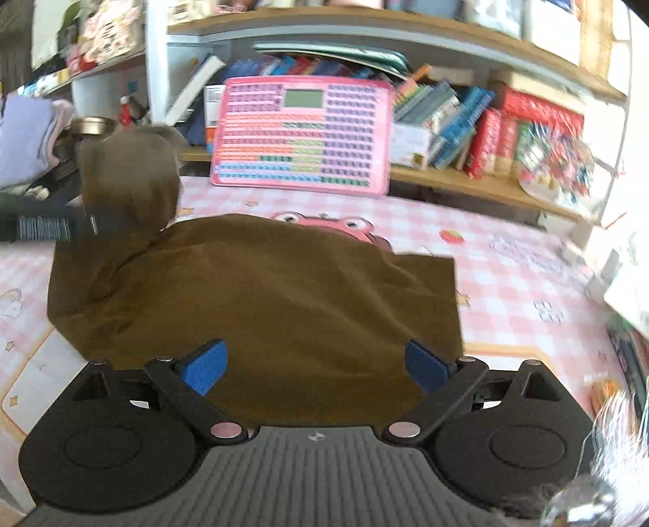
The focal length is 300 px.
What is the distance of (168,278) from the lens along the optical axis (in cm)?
26.1

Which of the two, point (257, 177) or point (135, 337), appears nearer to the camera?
point (135, 337)

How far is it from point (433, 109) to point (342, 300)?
432mm

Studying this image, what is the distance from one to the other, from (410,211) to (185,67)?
0.602 metres

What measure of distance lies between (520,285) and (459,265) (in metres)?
0.086

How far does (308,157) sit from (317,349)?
36.8cm

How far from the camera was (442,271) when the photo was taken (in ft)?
0.937

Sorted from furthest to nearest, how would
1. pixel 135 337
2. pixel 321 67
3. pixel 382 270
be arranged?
pixel 321 67 → pixel 382 270 → pixel 135 337

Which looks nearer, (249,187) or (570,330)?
(570,330)

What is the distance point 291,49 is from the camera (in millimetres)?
435

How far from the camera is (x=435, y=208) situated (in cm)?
47.6

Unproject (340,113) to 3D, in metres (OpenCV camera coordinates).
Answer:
(0.046, -0.270, 0.471)

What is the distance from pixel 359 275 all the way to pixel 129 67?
100.6cm

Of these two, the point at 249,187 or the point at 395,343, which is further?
the point at 249,187

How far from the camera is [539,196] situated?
46.6cm

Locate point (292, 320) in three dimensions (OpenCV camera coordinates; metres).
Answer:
(-0.017, 0.040, 0.241)

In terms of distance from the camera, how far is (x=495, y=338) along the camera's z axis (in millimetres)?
249

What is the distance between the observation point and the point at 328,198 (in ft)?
1.581

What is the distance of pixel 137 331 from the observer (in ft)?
0.703

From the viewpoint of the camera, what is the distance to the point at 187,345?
21.0 cm

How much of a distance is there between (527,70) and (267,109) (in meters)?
0.519

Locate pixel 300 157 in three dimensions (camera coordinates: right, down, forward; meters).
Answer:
(-0.023, -0.193, 0.492)

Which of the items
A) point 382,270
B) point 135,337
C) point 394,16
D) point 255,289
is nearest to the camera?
point 135,337
